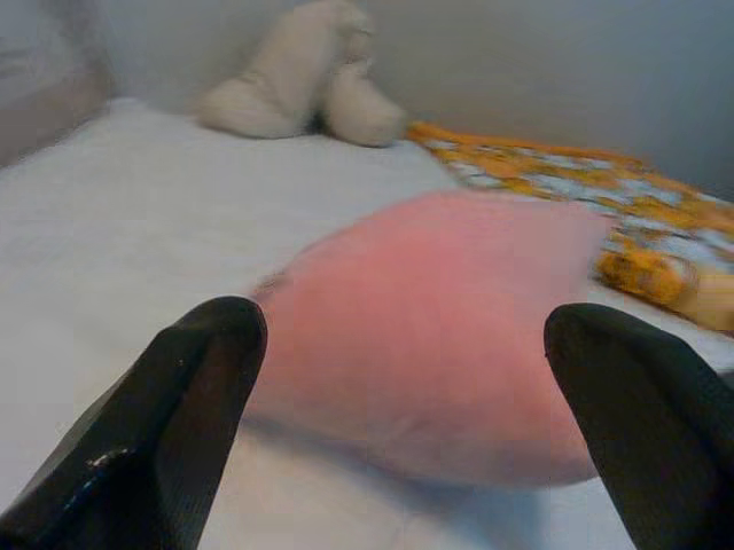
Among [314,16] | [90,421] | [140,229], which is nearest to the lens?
[90,421]

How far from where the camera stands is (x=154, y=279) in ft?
1.574

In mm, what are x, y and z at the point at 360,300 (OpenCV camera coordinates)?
(-7, 16, 300)

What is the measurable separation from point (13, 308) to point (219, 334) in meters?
0.430

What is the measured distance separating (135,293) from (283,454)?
0.786 ft

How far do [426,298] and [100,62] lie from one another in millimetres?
1140

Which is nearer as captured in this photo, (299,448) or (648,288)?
(299,448)

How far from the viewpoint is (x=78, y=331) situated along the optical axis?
39.1cm

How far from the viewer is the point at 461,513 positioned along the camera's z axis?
0.987 feet

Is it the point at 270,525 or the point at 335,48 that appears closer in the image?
the point at 270,525

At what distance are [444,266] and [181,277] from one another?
30.7cm

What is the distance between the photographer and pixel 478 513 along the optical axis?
30.3cm

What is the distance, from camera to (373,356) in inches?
11.11

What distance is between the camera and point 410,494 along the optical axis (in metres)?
0.305

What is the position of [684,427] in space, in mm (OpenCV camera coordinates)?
(42, 21, 63)

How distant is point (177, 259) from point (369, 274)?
0.303m

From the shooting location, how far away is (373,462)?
32.0 centimetres

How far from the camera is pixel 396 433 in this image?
28.0cm

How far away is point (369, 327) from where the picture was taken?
11.35 inches

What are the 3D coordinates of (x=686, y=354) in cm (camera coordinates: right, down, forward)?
(4.9, 1.2, 7.3)

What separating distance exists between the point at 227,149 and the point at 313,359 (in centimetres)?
73.9

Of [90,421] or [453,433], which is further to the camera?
[453,433]

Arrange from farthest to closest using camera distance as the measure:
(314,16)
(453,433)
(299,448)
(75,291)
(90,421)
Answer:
(314,16)
(75,291)
(299,448)
(453,433)
(90,421)
